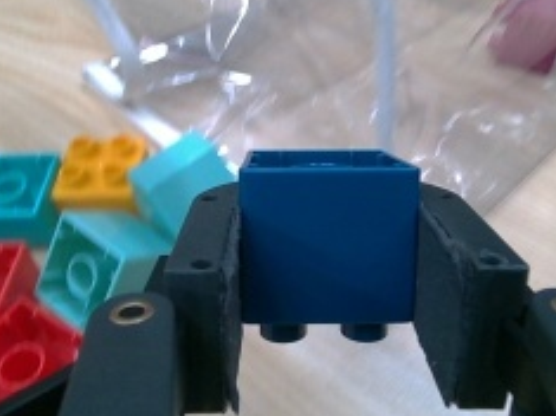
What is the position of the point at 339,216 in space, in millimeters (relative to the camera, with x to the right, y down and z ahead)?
(11, 1, 89)

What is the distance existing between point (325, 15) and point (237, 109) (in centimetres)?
10.2

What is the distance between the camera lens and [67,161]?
20.3 cm

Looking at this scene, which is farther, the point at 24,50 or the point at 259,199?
the point at 24,50

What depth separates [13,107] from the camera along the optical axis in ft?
0.847

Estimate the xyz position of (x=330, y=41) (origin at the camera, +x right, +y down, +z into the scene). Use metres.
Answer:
(0.030, -0.096, 0.291)

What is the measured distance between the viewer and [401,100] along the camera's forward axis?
0.838ft

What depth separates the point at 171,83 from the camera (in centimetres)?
25.9

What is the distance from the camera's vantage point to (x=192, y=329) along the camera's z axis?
0.236 ft

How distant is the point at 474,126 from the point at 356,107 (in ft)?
0.186

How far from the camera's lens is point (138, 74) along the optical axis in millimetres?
224

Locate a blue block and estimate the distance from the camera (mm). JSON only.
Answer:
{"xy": [327, 237], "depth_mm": 90}

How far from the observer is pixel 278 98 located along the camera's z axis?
0.258 m

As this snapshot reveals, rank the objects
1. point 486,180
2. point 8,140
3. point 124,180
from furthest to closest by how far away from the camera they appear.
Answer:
point 8,140, point 486,180, point 124,180

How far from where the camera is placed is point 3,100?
262 mm

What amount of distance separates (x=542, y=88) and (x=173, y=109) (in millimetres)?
187

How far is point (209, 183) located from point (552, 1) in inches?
7.88

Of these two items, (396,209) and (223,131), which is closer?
(396,209)
